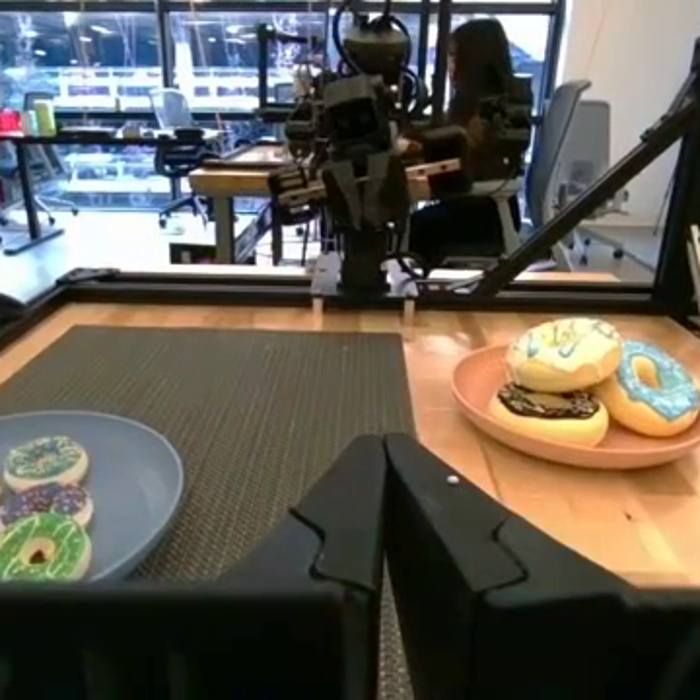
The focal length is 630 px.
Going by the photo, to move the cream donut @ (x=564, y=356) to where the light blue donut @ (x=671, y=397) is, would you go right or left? right
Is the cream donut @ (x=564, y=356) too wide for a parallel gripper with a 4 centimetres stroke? yep
